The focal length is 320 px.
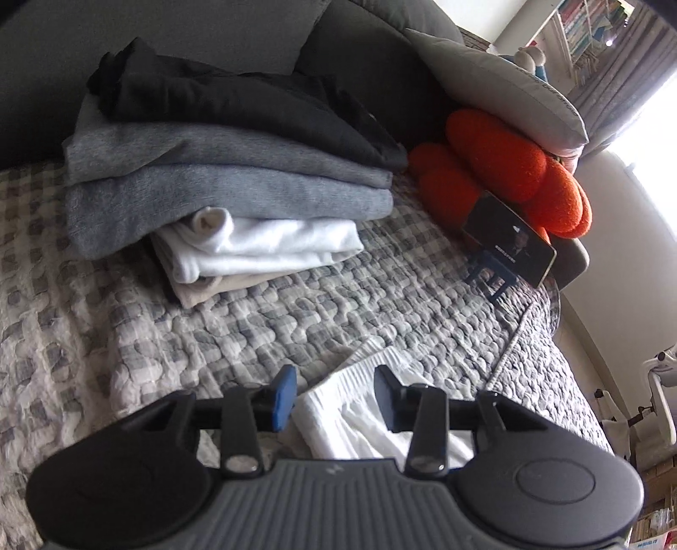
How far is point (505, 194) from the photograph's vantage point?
471 millimetres

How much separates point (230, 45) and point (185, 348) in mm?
360

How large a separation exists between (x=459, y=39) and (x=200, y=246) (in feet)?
2.778

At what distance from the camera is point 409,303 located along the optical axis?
0.361 meters

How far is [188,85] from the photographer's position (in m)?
0.124

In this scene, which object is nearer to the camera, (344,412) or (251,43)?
(344,412)

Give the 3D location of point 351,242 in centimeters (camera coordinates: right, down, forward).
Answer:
(1.7, -5.1, 28.9)

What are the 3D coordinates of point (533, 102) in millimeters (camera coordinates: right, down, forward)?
(321, -313, 359)

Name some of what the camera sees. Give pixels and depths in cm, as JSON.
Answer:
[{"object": "plush cushions", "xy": [507, 169], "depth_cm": 43.6}, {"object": "checked quilt", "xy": [295, 296], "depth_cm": 28.9}, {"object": "tablet", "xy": [507, 241], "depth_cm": 42.2}, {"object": "pillow", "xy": [499, 83], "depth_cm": 38.8}, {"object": "garment", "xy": [364, 406], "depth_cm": 23.2}]

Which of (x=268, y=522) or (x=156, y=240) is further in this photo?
(x=156, y=240)

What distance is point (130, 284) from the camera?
0.206 metres

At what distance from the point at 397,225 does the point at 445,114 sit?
388 mm

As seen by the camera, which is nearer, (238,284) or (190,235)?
(190,235)

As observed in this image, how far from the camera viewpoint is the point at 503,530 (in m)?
0.039

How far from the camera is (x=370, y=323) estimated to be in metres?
0.313

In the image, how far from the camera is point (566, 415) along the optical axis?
1.180 feet

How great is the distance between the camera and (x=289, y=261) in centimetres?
25.5

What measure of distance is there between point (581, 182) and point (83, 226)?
2.447 m
